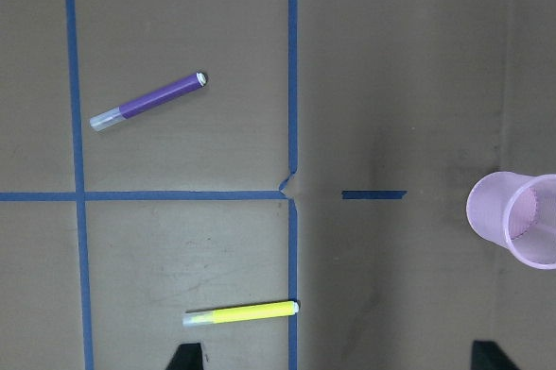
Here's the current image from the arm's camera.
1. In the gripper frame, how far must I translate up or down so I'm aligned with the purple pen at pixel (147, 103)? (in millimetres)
up: 118mm
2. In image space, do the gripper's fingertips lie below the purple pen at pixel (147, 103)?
yes
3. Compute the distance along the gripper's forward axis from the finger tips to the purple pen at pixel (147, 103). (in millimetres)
329mm
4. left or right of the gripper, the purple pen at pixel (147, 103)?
left
